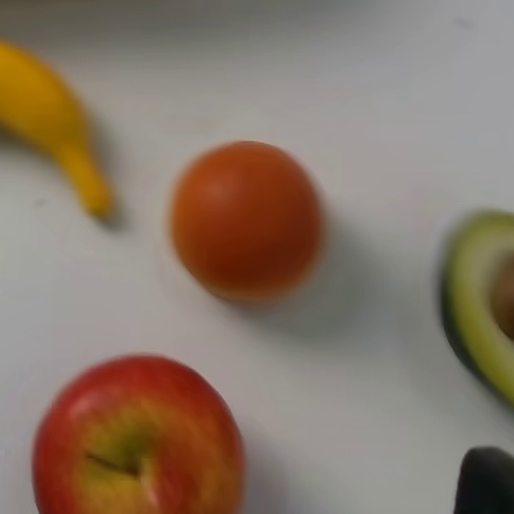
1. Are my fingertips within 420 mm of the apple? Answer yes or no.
Yes.
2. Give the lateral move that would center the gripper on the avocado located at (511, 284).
About 150 mm to the right.
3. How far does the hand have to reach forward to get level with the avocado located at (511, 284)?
Close to 206 mm.
